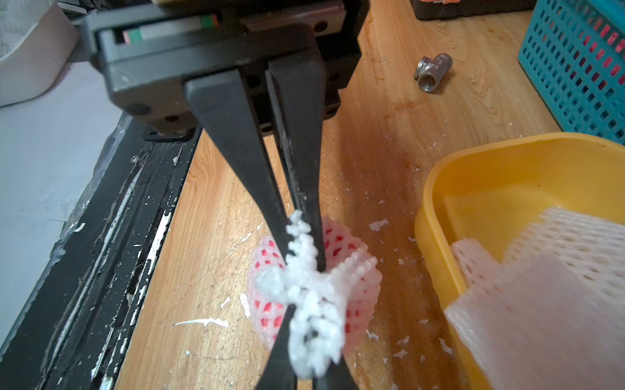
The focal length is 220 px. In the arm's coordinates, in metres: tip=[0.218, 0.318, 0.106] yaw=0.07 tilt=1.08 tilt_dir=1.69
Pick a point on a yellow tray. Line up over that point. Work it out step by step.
Yellow tray: at (491, 186)
Spot straight below the gripper: (307, 314)
Gap right in the image ≈ 0.169 m
Gap up in the image ≈ 0.111 m
Image right, in the arm's axes = (cos(yaw), sin(yaw)) = (cos(0.07), sin(0.07)) = (0.998, 0.070)
Image up, in the arm's axes = (-sin(yaw), cos(yaw)) = (-0.070, 0.998)
Move = gap right × image right + gap up × image up = 0.169 × (0.998, 0.070) + 0.111 × (-0.070, 0.998) = (0.161, 0.123) m
New position = tip + move = (0.218, 0.318) + (0.161, 0.123) = (0.379, 0.441) m
Length of the move = √(0.161² + 0.123²) = 0.203 m
Lined up to begin with (within 0.02 m)? 0.203 ≥ 0.02, so no
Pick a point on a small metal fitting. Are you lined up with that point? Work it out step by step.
Small metal fitting: at (430, 71)
Spot straight below the gripper: (307, 314)
Gap right in the image ≈ 0.156 m
Gap up in the image ≈ 0.273 m
Image right, in the arm's axes = (cos(yaw), sin(yaw)) = (cos(0.07), sin(0.07)) = (0.998, 0.070)
Image up, in the arm's axes = (-sin(yaw), cos(yaw)) = (-0.070, 0.998)
Move = gap right × image right + gap up × image up = 0.156 × (0.998, 0.070) + 0.273 × (-0.070, 0.998) = (0.137, 0.283) m
New position = tip + move = (0.218, 0.318) + (0.137, 0.283) = (0.355, 0.601) m
Length of the move = √(0.137² + 0.283²) = 0.314 m
Lined up (within 0.02 m)? 0.314 ≥ 0.02, so no
